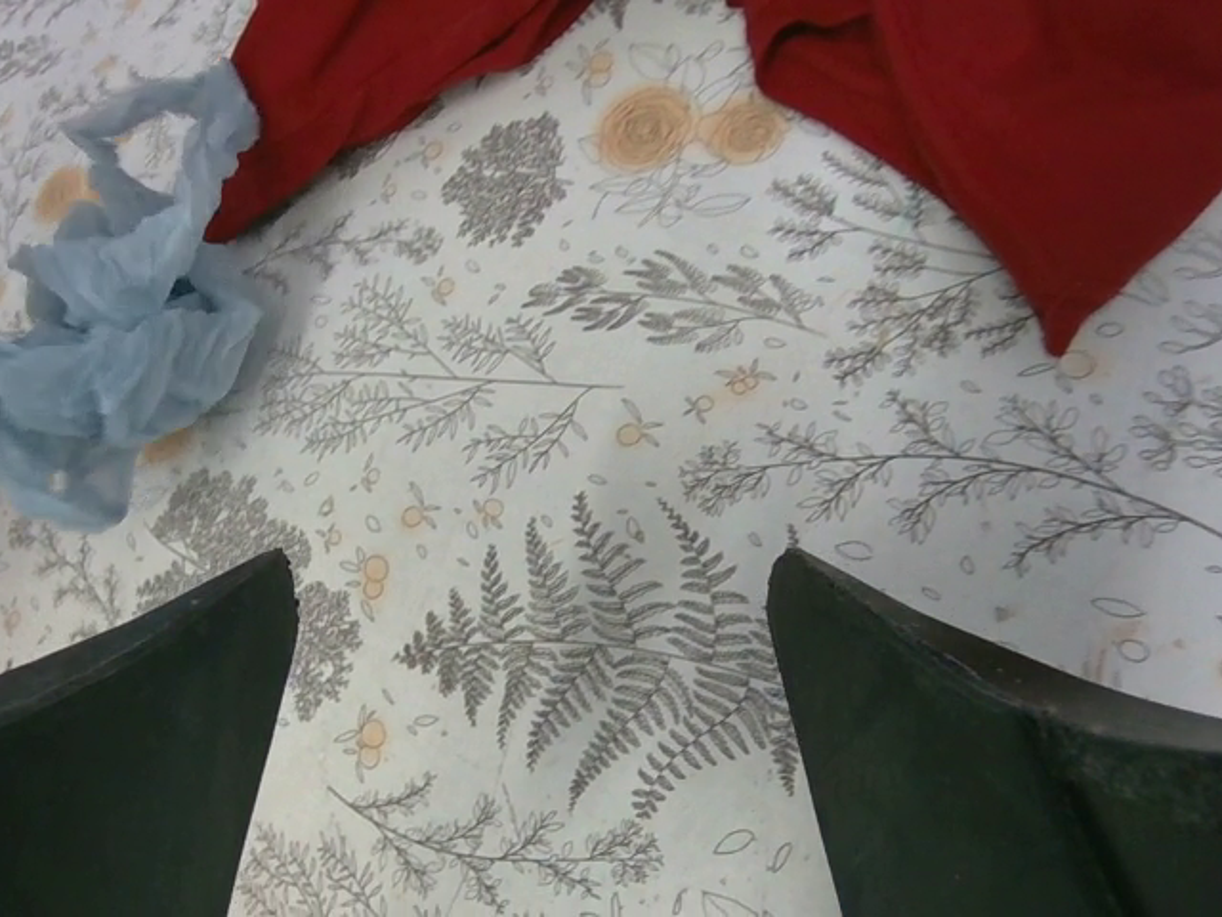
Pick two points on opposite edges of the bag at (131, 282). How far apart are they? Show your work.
True span: about 17.8 cm
Edges: (1, 486), (248, 100)
Span in pixels = sqrt((248 - 1)^2 + (486 - 100)^2) = 458 px
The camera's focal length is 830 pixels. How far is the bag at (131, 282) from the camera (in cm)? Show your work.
Depth = focal length * true span / span in pixels = 830 * 17.8 / 458 = 32.3 cm
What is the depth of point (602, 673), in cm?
26.5
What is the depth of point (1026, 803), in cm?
7.1
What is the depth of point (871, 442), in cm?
25.2
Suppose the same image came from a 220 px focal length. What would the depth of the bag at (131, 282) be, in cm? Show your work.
Depth = focal length * true span / span in pixels = 220 * 17.8 / 458 = 8.6 cm
